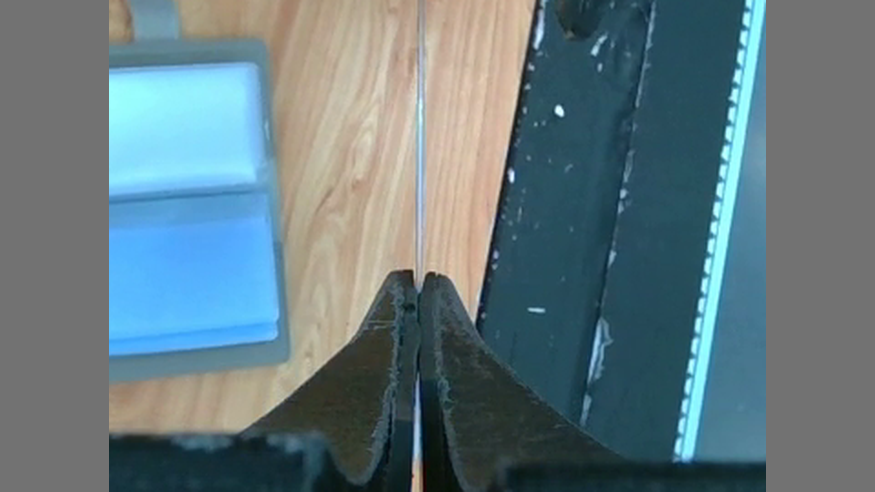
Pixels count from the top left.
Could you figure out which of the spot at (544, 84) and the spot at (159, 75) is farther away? the spot at (544, 84)
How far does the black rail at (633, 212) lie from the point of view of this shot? 16.7 inches
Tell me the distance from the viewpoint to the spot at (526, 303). 16.3 inches
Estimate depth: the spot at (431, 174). 16.0 inches
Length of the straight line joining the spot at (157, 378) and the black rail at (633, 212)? 10.1 inches
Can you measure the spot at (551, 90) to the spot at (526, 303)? 4.5 inches
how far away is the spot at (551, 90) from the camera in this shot 16.5 inches
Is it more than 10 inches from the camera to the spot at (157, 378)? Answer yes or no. yes
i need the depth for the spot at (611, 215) 16.6 inches
